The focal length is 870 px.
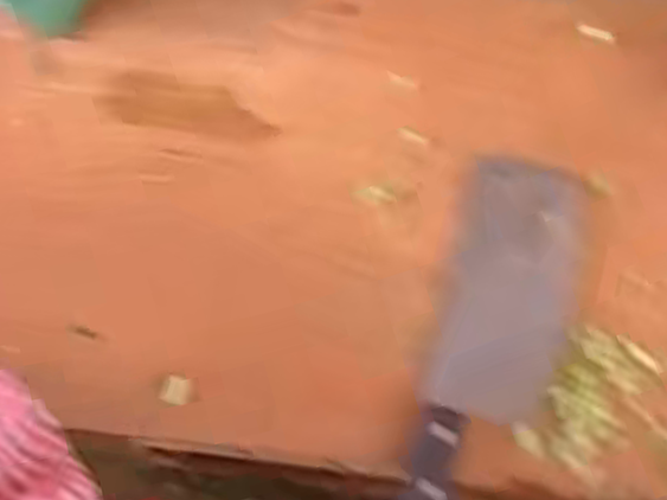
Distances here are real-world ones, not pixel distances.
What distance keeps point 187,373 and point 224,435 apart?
0.140 feet

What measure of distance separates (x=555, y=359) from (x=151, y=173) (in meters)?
0.290

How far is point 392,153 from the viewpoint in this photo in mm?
582

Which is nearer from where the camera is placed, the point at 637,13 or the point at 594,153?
the point at 594,153

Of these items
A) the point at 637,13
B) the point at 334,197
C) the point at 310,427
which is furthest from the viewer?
the point at 637,13

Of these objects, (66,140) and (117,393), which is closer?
(117,393)

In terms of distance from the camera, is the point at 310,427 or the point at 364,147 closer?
the point at 310,427

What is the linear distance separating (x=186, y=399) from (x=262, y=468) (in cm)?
24.5

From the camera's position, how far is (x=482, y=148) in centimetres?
58.3

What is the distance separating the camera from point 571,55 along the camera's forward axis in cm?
60.9

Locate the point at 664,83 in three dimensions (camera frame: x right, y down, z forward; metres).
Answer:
(0.234, -0.118, 0.617)

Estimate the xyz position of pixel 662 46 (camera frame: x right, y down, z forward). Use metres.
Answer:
(0.238, -0.147, 0.630)

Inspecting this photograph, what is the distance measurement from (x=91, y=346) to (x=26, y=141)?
0.157 metres

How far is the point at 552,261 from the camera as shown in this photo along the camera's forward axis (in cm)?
54.4

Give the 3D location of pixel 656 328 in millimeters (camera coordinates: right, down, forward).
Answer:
(195, 47, 531)

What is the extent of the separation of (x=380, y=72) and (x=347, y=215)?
0.113 meters

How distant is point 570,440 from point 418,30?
29.8cm

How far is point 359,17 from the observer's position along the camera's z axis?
24.52 inches

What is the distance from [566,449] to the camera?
0.507 m

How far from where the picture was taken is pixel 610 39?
61.9cm

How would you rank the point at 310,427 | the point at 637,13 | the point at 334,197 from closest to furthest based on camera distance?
1. the point at 310,427
2. the point at 334,197
3. the point at 637,13

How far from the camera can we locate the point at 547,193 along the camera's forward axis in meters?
0.563

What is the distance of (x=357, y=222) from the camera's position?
22.11 inches
